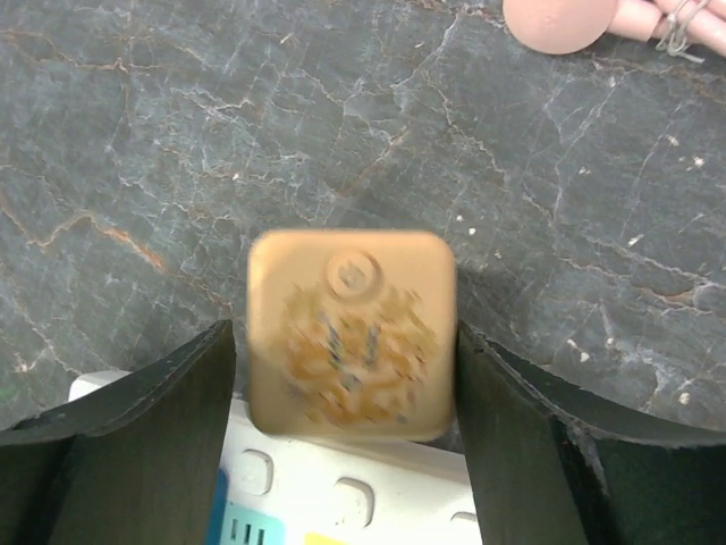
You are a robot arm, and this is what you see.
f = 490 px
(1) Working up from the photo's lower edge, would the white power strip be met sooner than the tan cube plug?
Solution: Yes.
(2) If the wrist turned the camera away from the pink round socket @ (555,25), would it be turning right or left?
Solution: Left.
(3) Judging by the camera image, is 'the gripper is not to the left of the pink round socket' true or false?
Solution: False.
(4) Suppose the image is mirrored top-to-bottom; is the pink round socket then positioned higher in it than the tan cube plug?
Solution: No.
